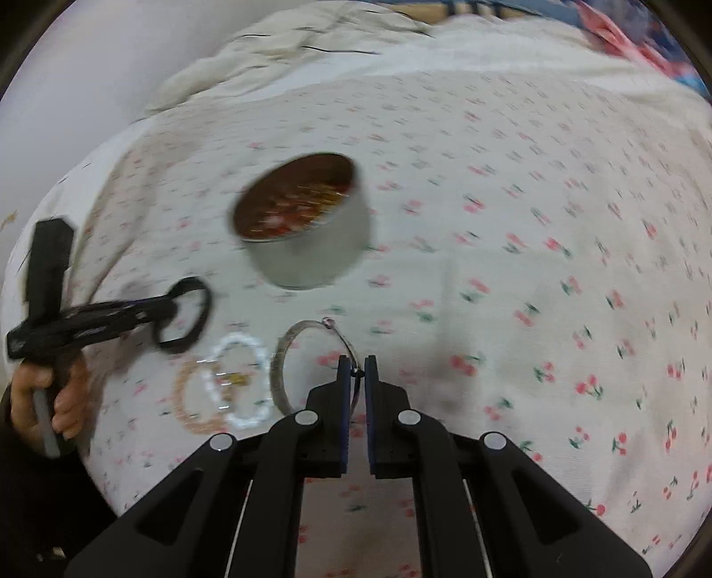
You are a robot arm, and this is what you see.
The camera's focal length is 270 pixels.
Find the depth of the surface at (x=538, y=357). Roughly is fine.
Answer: about 12 cm
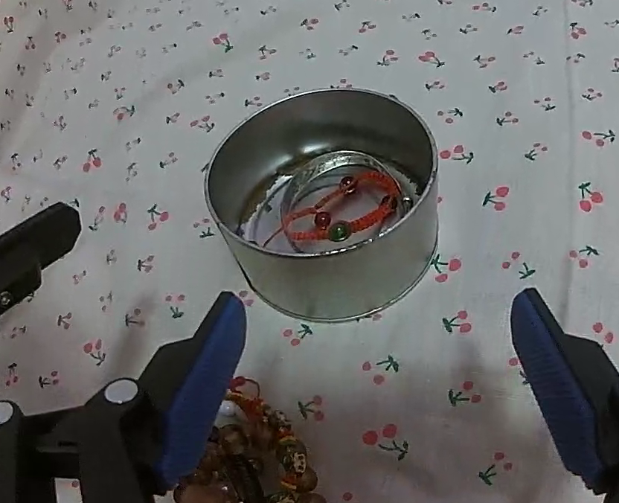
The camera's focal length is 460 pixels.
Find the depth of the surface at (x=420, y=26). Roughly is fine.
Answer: about 29 cm
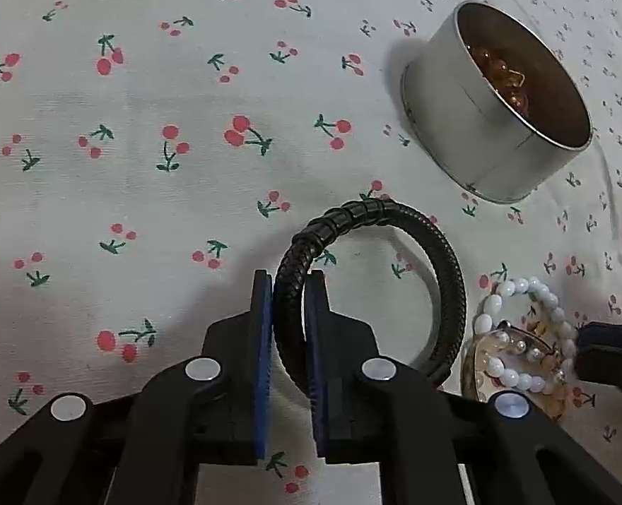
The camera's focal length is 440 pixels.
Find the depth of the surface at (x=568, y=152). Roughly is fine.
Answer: about 17 cm
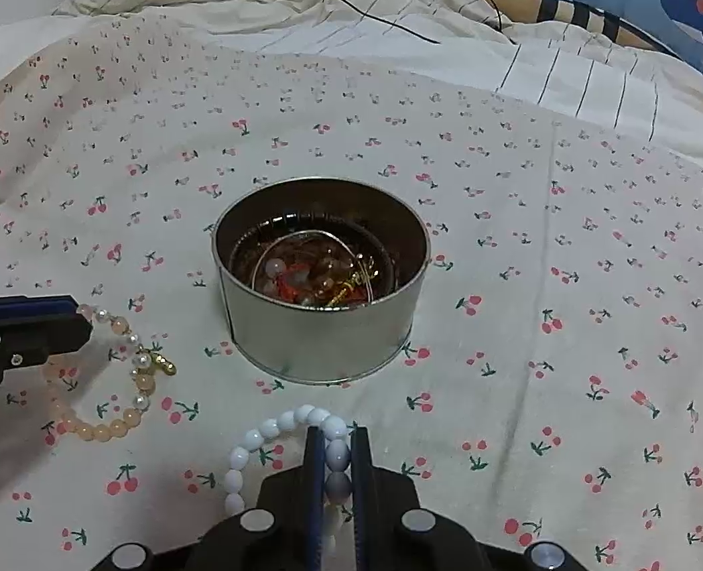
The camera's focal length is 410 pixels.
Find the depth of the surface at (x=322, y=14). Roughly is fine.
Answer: about 67 cm
